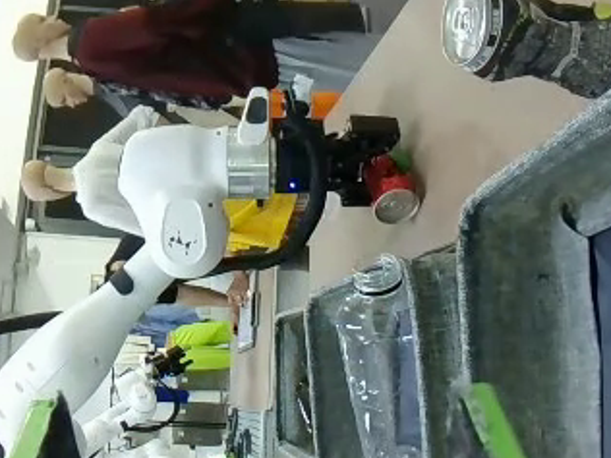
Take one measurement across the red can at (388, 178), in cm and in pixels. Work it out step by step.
Real size ≈ 7.8 cm
Edge pixels: (382, 155), (400, 220)
Apparent size = √((400 − 382)² + (220 − 155)²) = 67 px
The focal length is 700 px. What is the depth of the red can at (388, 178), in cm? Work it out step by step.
Depth = focal length × real size / apparent size = 700 × 7.8 / 67 = 81.5 cm
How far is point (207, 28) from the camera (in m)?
2.318
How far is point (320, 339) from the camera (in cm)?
79.2
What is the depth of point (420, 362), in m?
0.512
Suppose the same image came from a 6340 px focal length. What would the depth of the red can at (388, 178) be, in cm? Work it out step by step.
Depth = focal length × real size / apparent size = 6340 × 7.8 / 67 = 738.1 cm
